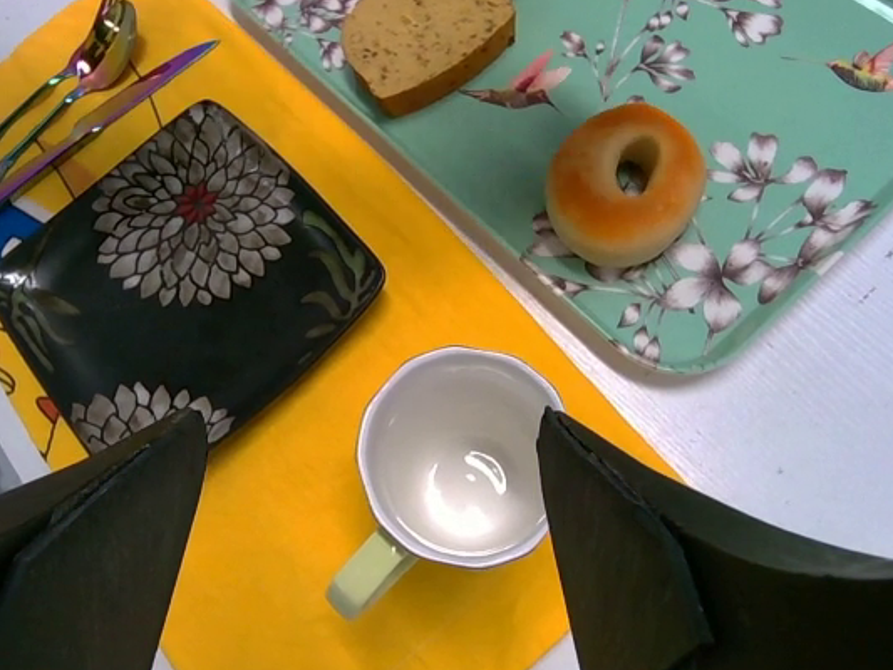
You're trying to reach the bagel. Move left or right? Reply in plain English.
=> I'd say right.
Do you know how far the fingertips are from the teal flowered tray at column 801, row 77? Answer in cm. Reply in plain English.
=> 40.6 cm away.
Q: how far are the fingertips from the yellow placemat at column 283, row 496? Answer in cm. Reply in plain English.
=> Close to 22.6 cm.
how far forward must the claw go to be level with the bread slice
Answer in cm. Reply in plain English.
=> Still 34.2 cm.
How far are the gripper fingertips from the pale cup? Answer in cm. Reply in plain English.
=> 20.2 cm in a straight line.
how far forward along the gripper's pointing direction is the black flowered plate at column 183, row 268 relative to the finger tips
Answer in cm. Reply in plain English.
=> Around 21.6 cm forward.
Estimate how far the black flowered plate sits to the left or right of the gripper tips. Answer in cm. Reply in plain English.
=> Maybe 13.0 cm to the left.
